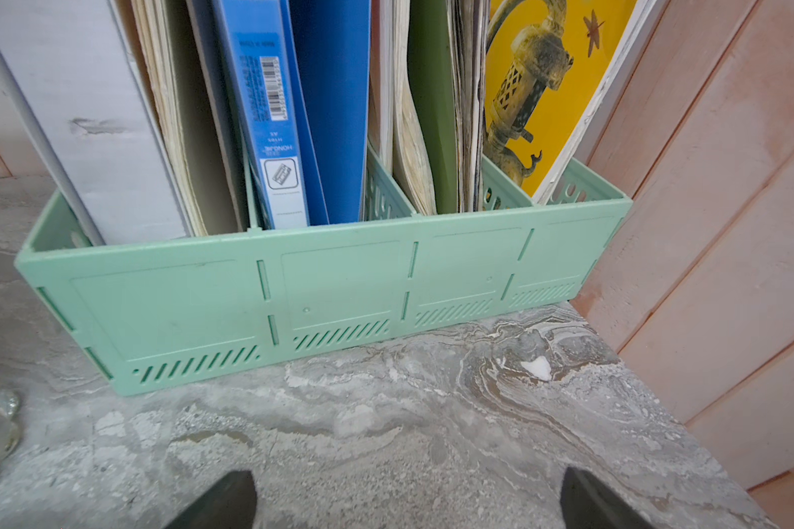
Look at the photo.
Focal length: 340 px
[request] The blue folder at 282,103: how far in front of the fingers, along the direction the hand points?
A. 166 millimeters B. 92 millimeters
[reply] B. 92 millimeters
[request] Report the depth value at the mint-green file holder at 313,290.
A. 261 millimeters B. 182 millimeters
[reply] B. 182 millimeters
[request] Left/right offset of the mint-green file holder at 313,290 with respect to the end effector?
A. left by 54 millimeters B. right by 54 millimeters
[reply] A. left by 54 millimeters
